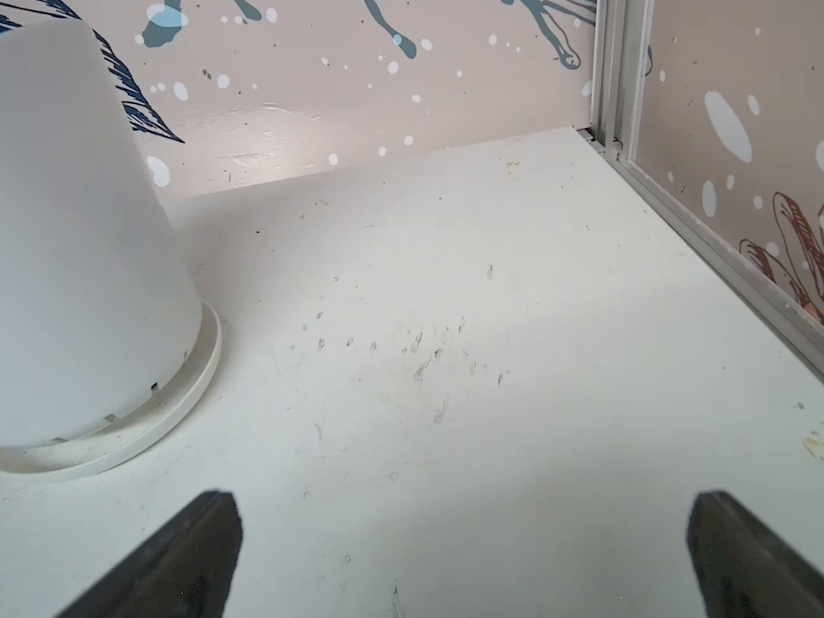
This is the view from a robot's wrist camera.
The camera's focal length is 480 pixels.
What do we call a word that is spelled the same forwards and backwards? It is called a palindrome.
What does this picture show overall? A scuffed white surface with a white pot-like container on a saucer at the left, patterned pinkish panels behind and to the right, and two dark blurry gripper tips at the bottom.
how much to nudge the hand left or right for the shallow saucer near [86, 462]
Report lengths in centimetres. Roughly is fine. Positive means right. -18
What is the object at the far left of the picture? A white plant-pot-like container
